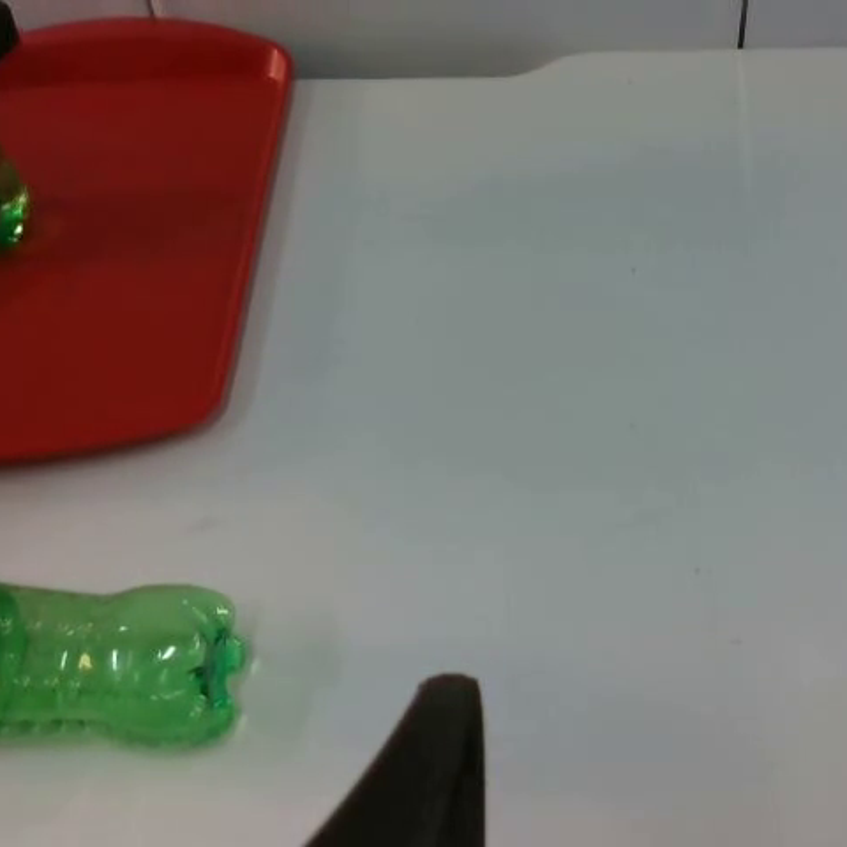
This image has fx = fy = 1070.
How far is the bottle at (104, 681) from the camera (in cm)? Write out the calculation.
Physical size ≈ 5.3 cm
Endpoints: (103, 735), (107, 596)
Apparent size = sqrt((107 - 103)^2 + (735 - 596)^2) = 139 px
Distance from the camera = focal length * physical size / apparent size = 1070 * 5.3 / 139 = 40.8 cm
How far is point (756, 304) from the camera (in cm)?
56.1
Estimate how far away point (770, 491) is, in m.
0.483
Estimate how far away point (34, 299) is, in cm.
59.1
